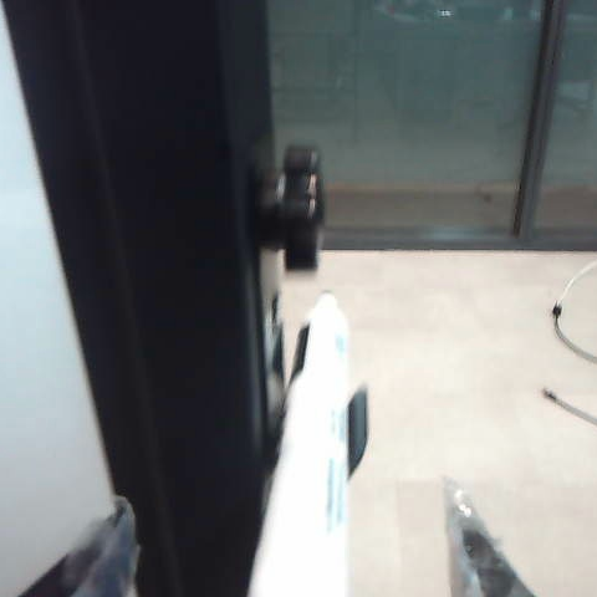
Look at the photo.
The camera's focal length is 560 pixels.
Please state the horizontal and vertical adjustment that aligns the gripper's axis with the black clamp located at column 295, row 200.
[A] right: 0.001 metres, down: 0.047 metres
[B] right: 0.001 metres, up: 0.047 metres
[B]
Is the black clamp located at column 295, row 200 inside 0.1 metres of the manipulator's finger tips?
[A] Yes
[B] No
[A]
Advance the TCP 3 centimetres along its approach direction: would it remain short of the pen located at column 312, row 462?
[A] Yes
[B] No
[B]
